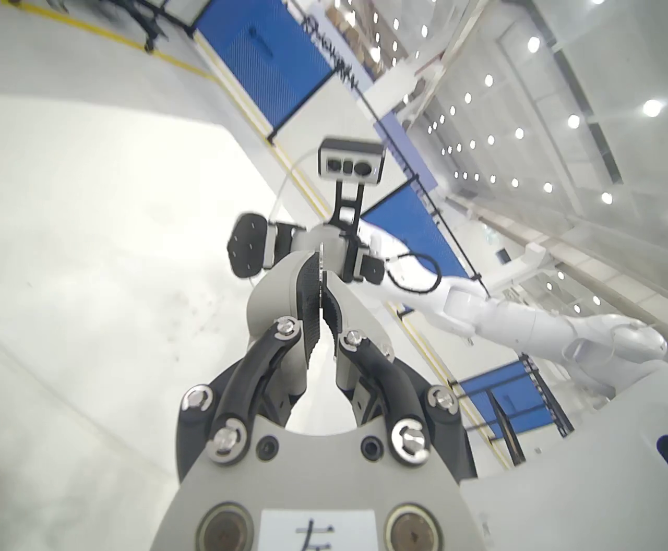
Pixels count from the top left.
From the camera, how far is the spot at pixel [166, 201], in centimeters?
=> 38.4 cm or so.
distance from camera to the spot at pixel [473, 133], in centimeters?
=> I'd say 635.1 cm.
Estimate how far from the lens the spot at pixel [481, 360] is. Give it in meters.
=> 3.809 m.
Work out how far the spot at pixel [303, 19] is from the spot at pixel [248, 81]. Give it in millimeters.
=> That's roughly 866 mm.
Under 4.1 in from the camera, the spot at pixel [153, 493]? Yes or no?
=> no
